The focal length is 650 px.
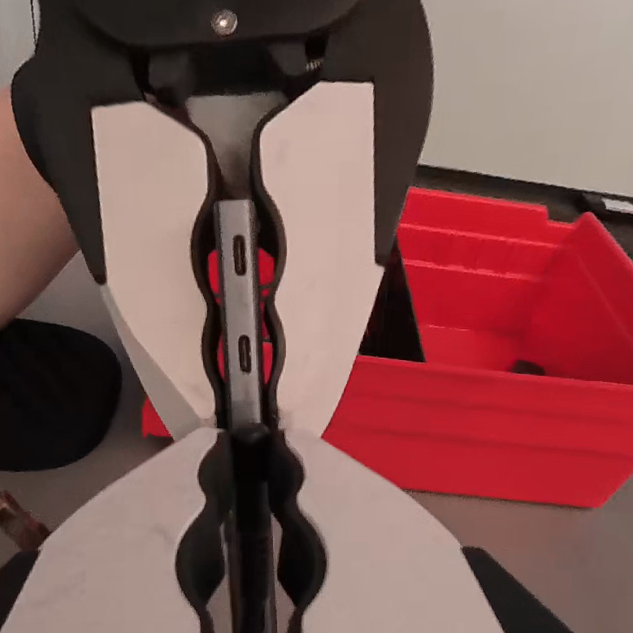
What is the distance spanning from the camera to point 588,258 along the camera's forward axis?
0.503 m

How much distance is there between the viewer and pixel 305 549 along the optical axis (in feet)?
0.304

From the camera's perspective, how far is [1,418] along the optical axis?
355mm

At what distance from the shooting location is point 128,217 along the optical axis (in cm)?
16.0

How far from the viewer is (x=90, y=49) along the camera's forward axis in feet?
0.550

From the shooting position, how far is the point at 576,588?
35.3 centimetres

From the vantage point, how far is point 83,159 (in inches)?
6.38

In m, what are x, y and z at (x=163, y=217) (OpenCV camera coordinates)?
(-0.037, -0.021, 0.160)

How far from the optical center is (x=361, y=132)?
165mm

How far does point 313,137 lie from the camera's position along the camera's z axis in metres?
0.164
